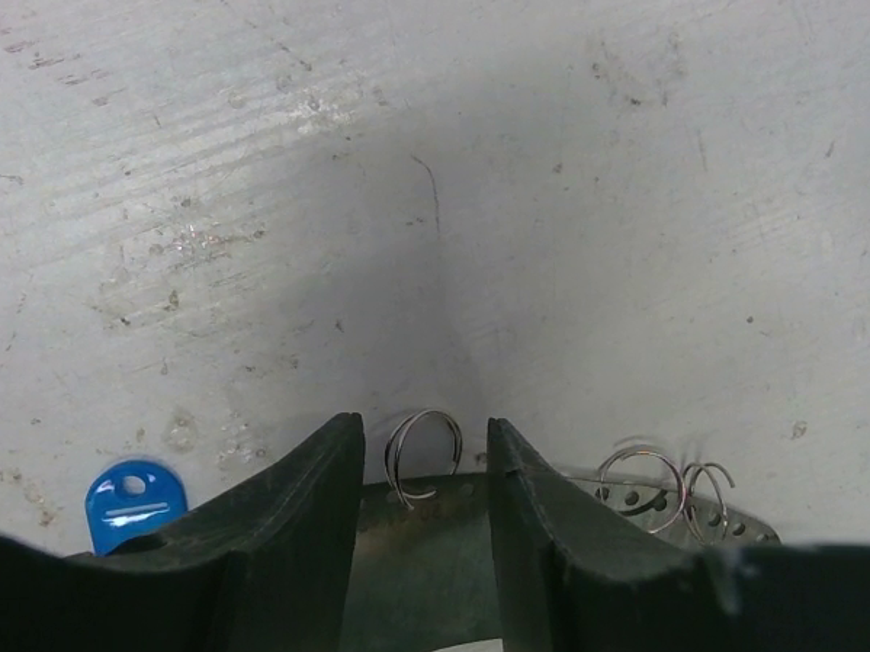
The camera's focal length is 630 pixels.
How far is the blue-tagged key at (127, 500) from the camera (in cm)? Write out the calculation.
Actual size ≈ 2.3 cm
Edges: (88, 521), (174, 476)
Size in the image = √((174 - 88)² + (521 - 476)²) = 97 px
Distance from the camera = focal length · actual size / size in the image = 630 · 2.3 / 97 = 14.9 cm
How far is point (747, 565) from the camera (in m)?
0.032
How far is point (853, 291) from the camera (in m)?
0.173
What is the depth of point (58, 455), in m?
0.150
